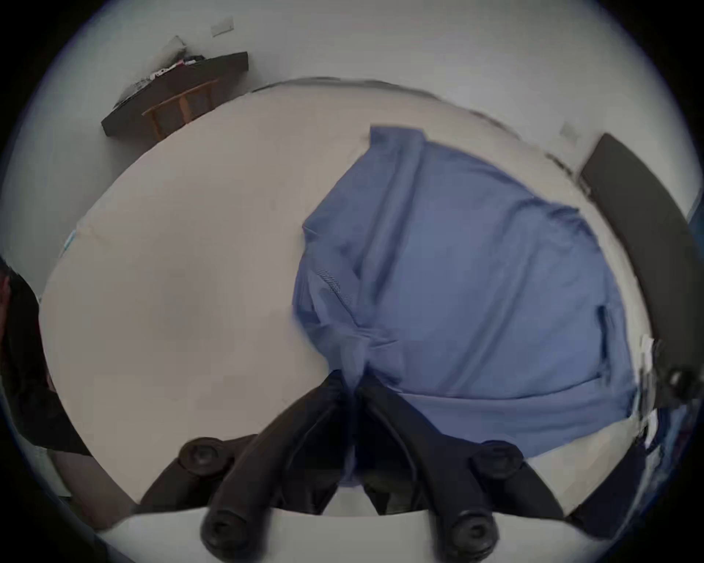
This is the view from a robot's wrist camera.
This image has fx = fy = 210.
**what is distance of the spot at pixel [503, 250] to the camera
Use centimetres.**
21.3

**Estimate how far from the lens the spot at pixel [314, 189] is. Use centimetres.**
21.2

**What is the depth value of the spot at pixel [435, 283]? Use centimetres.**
18.8

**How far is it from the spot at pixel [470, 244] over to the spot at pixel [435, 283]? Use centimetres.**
7.3

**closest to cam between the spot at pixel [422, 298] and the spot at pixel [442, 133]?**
spot at pixel [422, 298]

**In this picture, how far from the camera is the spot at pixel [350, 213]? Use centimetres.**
20.8

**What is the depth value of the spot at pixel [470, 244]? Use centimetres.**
20.9

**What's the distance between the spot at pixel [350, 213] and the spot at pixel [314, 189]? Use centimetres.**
5.1

